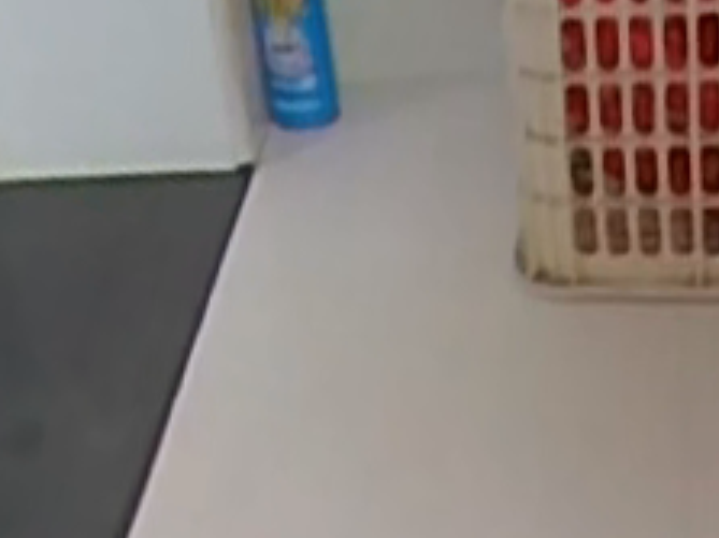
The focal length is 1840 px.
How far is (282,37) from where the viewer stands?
1326 mm

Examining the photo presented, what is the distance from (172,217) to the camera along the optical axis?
131.9 cm

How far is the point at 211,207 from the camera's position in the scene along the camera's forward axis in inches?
51.97

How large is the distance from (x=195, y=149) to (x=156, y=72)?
0.07 m

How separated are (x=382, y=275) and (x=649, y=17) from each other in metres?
0.24

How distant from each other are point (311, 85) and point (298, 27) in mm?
55

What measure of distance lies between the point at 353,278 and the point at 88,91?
0.27 meters

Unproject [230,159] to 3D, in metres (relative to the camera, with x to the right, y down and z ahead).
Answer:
(-0.094, -0.080, 1.341)

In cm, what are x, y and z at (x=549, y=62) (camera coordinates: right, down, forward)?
(11.0, -12.0, 107.1)

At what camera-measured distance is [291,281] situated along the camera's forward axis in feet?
3.88

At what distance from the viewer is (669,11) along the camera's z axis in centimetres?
105.1

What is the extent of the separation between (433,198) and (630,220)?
5.30 inches

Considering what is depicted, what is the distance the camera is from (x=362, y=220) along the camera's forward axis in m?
1.19

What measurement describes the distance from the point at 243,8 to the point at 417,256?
24.5cm

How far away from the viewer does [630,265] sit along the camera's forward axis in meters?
1.14

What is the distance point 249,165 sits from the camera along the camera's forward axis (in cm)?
132.6

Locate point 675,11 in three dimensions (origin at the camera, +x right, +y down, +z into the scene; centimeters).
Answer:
(17.9, -14.6, 105.0)

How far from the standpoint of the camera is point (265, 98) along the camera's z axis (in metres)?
1.35
